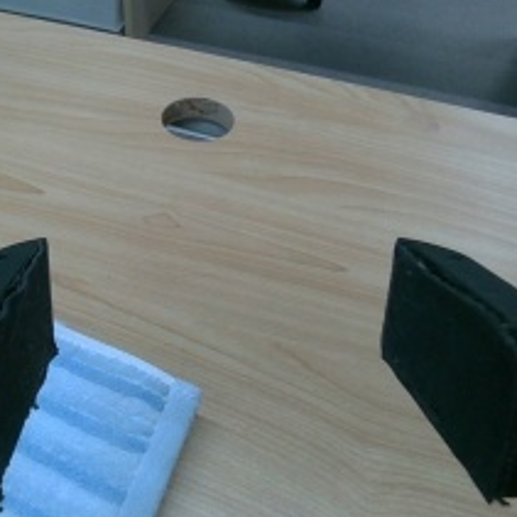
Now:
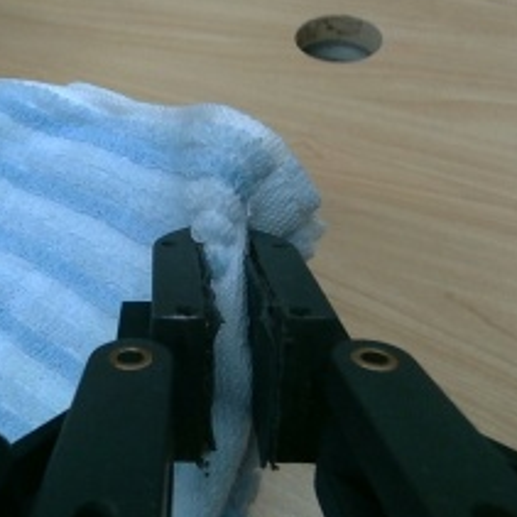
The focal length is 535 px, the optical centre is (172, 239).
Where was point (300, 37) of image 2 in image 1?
[166, 116]
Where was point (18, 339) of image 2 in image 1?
out of view
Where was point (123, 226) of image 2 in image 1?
out of view
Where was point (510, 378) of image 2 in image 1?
[320, 411]
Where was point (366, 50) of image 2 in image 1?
[220, 130]
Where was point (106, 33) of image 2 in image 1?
out of view
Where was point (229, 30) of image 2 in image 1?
[104, 108]
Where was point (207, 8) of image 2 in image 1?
[85, 86]
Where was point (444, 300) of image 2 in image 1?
[273, 349]
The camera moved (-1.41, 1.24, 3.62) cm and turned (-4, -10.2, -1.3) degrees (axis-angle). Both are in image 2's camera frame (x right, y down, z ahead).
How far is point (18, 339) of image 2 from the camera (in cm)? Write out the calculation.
Match in image 1: out of view, so can't triangulate
Depth ≈ 12.2 cm
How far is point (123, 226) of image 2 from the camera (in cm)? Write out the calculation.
Match in image 1: out of view, so can't triangulate
Depth ≈ 13.8 cm
